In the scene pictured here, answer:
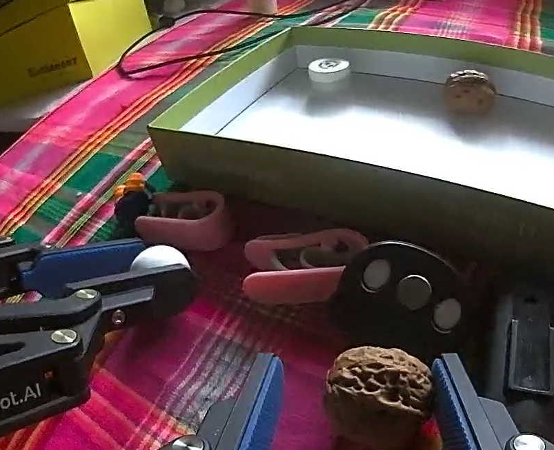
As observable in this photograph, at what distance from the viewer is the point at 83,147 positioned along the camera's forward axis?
0.992 ft

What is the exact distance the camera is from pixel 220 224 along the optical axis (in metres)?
0.181

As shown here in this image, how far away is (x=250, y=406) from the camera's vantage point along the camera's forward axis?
9.3 centimetres

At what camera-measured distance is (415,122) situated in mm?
227

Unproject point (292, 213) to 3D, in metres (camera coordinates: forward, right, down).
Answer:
(0.193, 0.007, -0.005)

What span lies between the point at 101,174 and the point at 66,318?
175mm

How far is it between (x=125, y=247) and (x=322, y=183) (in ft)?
0.286

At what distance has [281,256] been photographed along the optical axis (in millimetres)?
160

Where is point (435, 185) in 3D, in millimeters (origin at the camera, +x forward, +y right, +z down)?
(139, 54, -14)

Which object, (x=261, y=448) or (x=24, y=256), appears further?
(x=24, y=256)

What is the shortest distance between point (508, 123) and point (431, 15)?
219mm

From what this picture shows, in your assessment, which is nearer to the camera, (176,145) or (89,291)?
(89,291)

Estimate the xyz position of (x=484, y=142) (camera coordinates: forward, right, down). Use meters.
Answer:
(0.204, 0.108, -0.046)

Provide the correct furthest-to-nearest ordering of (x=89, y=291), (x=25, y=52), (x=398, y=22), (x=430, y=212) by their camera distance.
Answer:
(x=25, y=52)
(x=398, y=22)
(x=430, y=212)
(x=89, y=291)

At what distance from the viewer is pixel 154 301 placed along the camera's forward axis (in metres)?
0.141

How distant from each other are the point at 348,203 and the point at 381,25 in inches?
10.63

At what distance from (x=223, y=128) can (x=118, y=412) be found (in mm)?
177

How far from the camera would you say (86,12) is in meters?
0.402

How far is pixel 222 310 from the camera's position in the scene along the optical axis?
16.4 cm

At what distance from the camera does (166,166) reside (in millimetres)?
227

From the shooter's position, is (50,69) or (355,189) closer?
(355,189)

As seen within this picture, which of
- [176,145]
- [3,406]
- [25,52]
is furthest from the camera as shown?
[25,52]

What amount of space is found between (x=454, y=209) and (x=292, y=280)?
0.206ft
